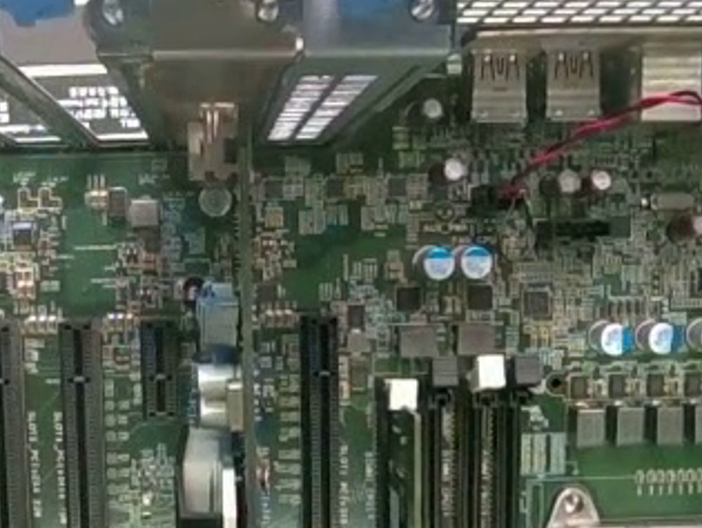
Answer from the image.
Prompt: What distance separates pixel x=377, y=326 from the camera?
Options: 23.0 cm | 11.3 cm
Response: 23.0 cm

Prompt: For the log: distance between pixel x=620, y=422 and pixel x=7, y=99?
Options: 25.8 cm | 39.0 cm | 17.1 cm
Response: 17.1 cm

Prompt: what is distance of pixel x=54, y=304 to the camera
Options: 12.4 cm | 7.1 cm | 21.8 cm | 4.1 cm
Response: 21.8 cm

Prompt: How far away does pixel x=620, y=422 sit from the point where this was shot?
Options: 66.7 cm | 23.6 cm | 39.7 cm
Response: 23.6 cm

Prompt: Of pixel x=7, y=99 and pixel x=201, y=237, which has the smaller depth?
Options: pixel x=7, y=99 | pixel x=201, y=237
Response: pixel x=7, y=99

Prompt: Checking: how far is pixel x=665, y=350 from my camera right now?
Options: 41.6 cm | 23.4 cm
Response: 23.4 cm

